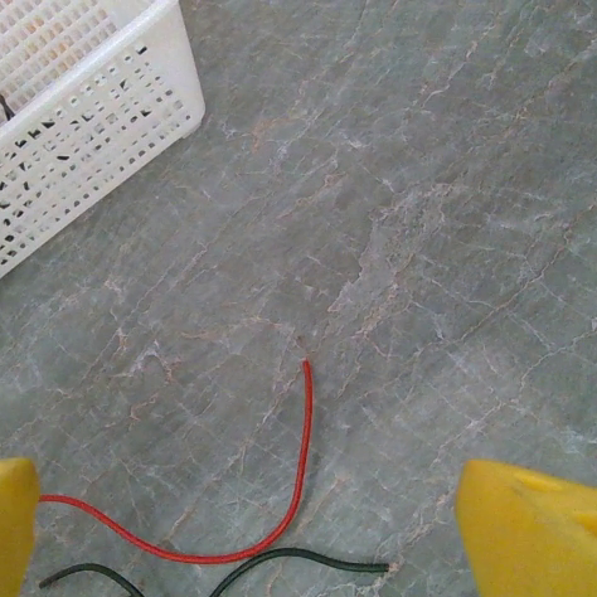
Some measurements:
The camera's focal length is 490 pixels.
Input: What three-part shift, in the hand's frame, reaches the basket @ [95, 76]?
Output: left by 90 mm, up by 64 mm, forward by 249 mm
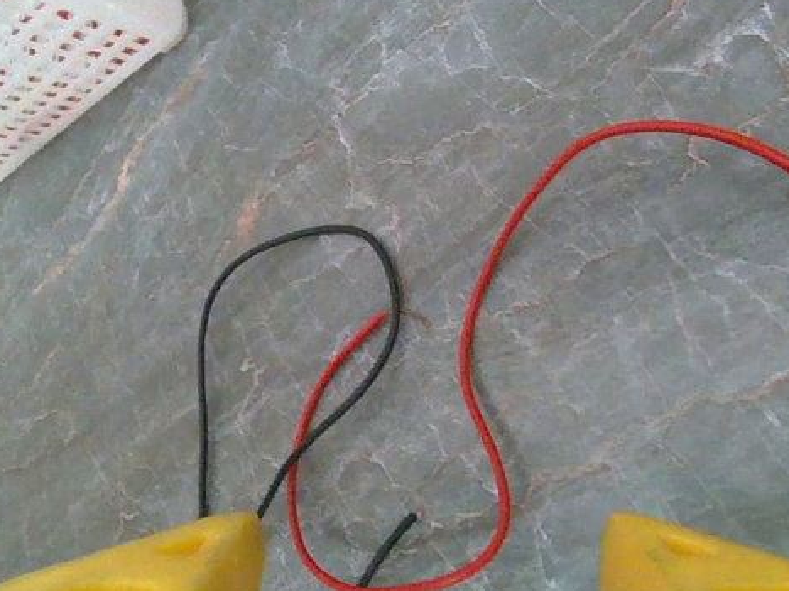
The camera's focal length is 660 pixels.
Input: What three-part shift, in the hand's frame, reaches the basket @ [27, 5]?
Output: left by 177 mm, up by 62 mm, forward by 245 mm
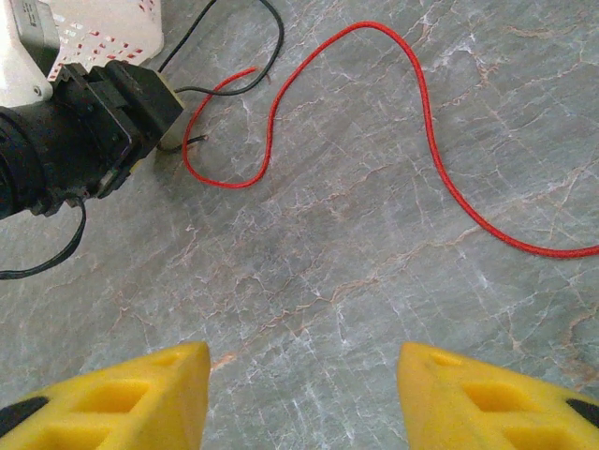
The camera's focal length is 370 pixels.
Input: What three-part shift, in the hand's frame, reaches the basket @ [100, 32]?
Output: left by 171 mm, up by 82 mm, forward by 275 mm
